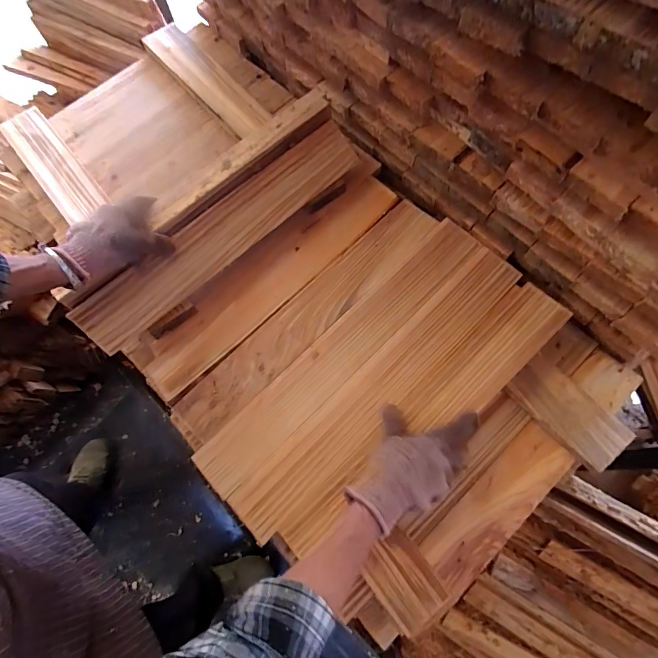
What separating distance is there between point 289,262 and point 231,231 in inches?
3.72

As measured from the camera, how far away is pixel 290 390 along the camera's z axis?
522 mm

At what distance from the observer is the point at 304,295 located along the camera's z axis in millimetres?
573

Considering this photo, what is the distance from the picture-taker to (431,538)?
0.47 m

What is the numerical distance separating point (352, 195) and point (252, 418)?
385mm

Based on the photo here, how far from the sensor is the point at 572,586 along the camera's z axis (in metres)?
1.04

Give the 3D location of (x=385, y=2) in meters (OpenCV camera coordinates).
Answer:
(0.067, -0.382, 0.483)

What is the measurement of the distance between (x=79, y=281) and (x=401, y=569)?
515mm

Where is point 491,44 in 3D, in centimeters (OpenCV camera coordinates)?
(16.9, -29.3, 41.8)

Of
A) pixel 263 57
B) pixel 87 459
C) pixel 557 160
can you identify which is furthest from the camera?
pixel 87 459

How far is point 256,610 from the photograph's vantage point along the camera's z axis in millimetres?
308

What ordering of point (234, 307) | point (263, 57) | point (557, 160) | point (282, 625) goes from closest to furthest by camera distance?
point (282, 625) < point (557, 160) < point (234, 307) < point (263, 57)

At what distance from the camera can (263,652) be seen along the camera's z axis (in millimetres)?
282

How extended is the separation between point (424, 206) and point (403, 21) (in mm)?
235

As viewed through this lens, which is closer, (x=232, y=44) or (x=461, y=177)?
(x=461, y=177)

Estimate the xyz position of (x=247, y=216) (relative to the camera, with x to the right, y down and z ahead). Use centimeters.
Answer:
(-11.7, -16.1, 57.2)

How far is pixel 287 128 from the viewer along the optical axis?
57.9 cm

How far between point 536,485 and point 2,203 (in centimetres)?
133.5

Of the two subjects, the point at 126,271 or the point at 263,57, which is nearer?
the point at 126,271

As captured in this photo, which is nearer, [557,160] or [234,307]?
[557,160]

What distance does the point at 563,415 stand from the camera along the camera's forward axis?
0.50 meters

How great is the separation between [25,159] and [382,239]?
620 mm

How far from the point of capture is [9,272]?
388mm
